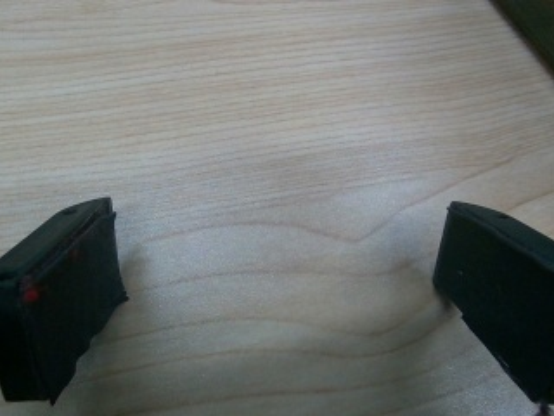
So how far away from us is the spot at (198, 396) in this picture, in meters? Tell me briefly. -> Relative to the camera, the spot at (198, 396) sits at a depth of 0.084 m.
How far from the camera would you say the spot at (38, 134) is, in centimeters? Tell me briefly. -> The depth of the spot at (38, 134) is 11.2 cm.
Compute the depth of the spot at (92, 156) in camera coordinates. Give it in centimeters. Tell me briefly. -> In this image, the depth of the spot at (92, 156) is roughly 11.0 cm.
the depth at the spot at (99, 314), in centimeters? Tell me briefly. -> The range from the camera to the spot at (99, 314) is 7.6 cm.
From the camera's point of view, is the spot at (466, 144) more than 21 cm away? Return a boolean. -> false
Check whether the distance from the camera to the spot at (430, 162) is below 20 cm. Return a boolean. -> true
